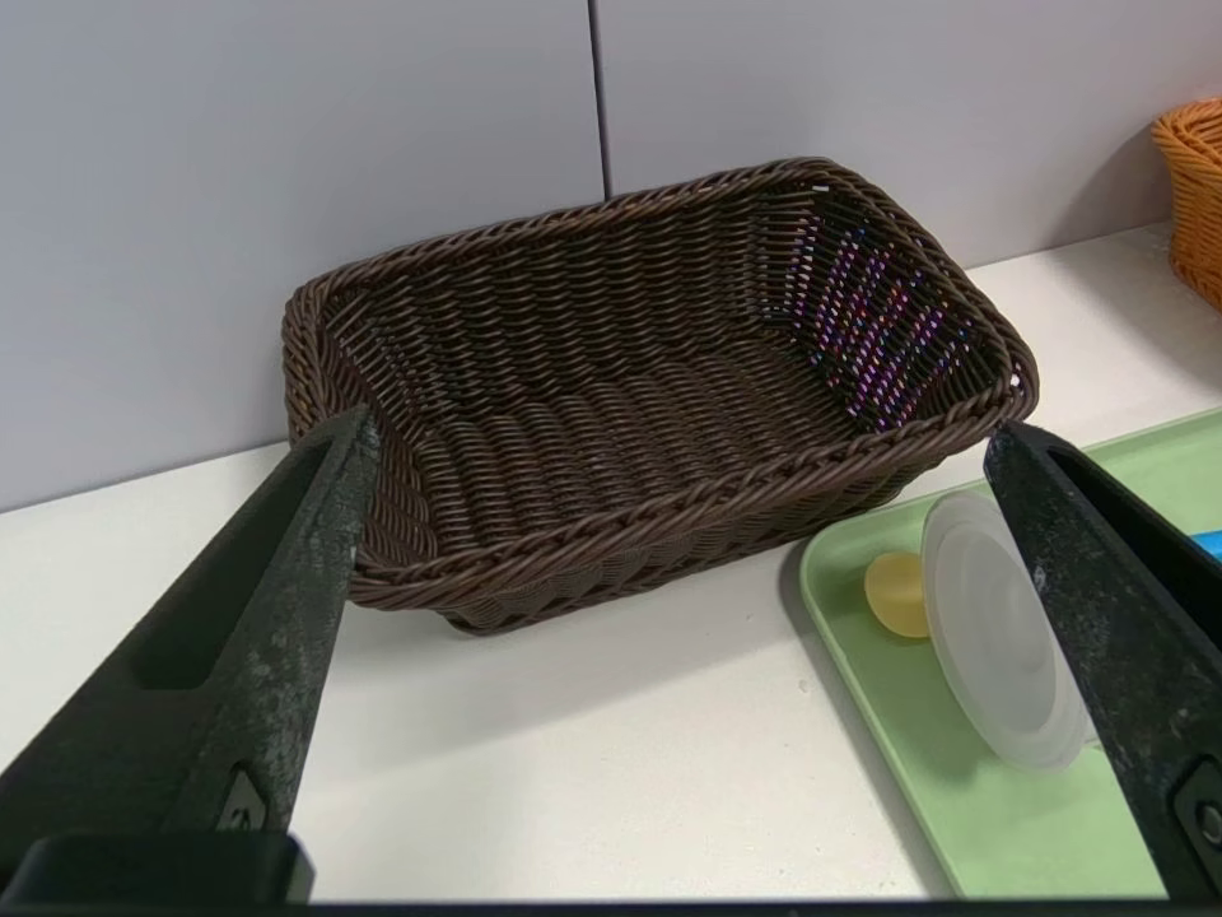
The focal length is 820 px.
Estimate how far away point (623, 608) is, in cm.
38.8
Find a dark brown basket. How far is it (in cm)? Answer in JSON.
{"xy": [668, 367], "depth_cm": 47.4}
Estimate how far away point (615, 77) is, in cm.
37.9
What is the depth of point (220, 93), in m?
0.336
